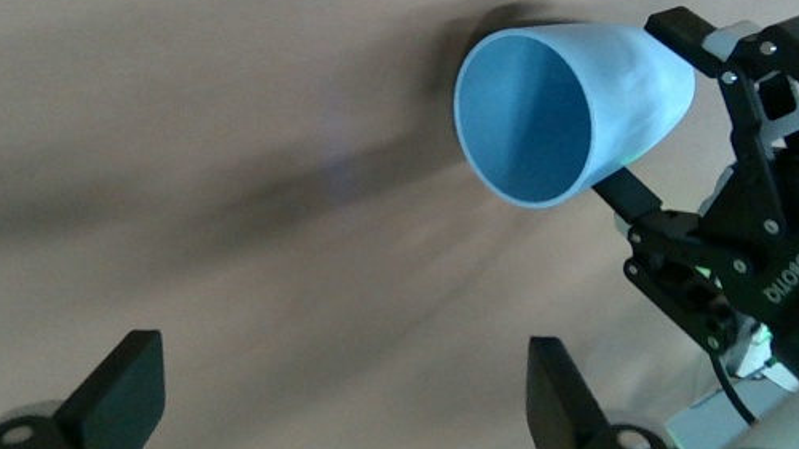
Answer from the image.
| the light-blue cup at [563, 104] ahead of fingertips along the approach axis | 14.9 cm |
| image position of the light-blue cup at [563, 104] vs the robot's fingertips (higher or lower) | higher |
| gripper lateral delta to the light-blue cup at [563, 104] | right by 9.8 cm |
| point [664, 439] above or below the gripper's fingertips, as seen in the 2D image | below |
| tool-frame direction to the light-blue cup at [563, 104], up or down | up |
